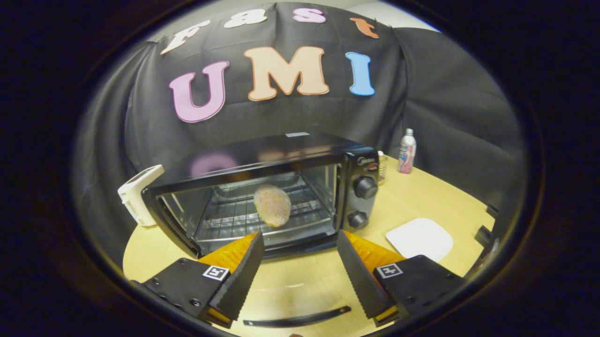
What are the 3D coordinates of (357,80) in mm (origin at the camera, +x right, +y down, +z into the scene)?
(266, -524, 575)

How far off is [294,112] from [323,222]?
0.52 metres

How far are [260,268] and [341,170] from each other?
0.23 metres

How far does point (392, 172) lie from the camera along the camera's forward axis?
0.53 m

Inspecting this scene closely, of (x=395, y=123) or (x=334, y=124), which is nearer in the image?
(x=334, y=124)

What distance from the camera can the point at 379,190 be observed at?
0.42m

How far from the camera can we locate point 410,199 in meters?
0.35

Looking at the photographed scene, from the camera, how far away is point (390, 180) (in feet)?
1.55

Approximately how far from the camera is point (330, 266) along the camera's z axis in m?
0.21

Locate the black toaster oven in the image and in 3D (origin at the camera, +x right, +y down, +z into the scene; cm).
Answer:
(348, 201), at (6.5, 4.5, 21.3)

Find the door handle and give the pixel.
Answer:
(296, 321)

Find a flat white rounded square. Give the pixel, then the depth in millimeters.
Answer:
[420,239], 210 millimeters

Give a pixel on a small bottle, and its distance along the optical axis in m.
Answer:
(407,151), 0.468 m

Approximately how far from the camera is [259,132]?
58.9 centimetres

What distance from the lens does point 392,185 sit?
443mm

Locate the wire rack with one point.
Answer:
(253, 213)

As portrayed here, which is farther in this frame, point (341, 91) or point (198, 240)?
point (341, 91)

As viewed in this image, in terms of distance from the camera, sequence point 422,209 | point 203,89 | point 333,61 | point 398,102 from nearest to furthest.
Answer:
point 422,209 < point 203,89 < point 333,61 < point 398,102

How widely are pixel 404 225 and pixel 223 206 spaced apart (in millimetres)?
406

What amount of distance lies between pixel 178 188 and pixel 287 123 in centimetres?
54.3

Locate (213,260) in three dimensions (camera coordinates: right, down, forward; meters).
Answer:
(-0.062, 0.069, 0.077)

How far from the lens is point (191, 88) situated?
0.41 metres
